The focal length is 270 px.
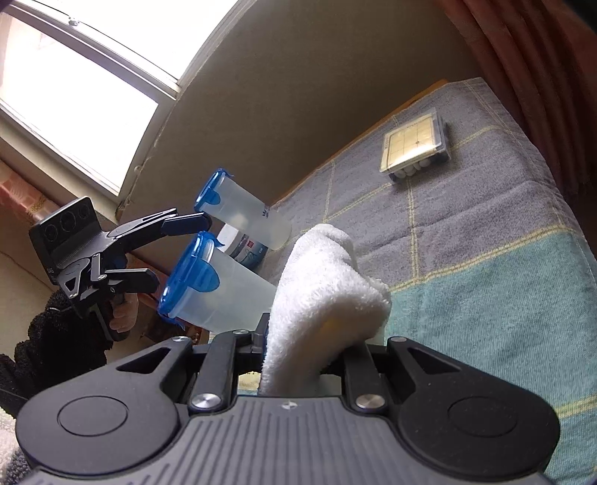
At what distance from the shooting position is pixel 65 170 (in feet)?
3.397

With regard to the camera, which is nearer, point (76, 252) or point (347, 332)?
point (347, 332)

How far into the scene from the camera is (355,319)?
0.084 m

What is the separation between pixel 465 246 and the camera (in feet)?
0.670

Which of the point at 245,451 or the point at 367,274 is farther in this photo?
the point at 367,274

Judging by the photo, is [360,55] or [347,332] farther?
[360,55]

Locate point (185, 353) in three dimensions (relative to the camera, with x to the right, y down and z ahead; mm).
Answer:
(-34, 31, 82)

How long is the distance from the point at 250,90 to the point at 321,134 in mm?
226

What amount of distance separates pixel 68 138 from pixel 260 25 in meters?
1.081

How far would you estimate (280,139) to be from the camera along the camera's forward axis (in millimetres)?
738

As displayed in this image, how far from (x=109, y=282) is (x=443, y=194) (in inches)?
12.56

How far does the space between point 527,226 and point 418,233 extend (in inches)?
4.56

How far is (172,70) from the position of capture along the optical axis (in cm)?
75.3

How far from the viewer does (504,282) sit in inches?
6.28

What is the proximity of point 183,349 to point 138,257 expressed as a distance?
1.503 m

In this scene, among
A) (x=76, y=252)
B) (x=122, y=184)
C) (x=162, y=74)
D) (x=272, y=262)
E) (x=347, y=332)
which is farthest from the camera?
(x=122, y=184)

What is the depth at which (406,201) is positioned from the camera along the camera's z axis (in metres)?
0.297

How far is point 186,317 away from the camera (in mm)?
216

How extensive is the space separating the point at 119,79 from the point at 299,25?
69.5 cm

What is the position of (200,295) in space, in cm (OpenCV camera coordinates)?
(-6.9, 3.0, 20.8)

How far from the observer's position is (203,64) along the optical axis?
1.901ft

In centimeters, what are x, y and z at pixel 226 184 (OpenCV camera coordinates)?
(-10.1, -11.6, 43.0)

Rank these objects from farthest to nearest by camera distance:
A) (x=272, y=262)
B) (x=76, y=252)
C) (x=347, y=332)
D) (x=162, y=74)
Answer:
(x=162, y=74)
(x=272, y=262)
(x=76, y=252)
(x=347, y=332)
